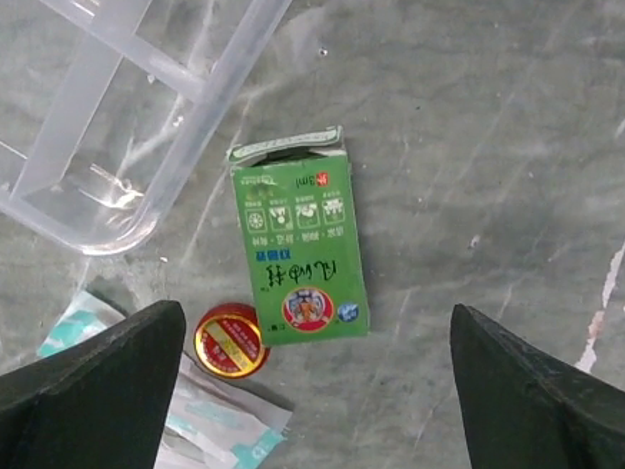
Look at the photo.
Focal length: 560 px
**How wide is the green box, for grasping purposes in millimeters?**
32

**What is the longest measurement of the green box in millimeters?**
60

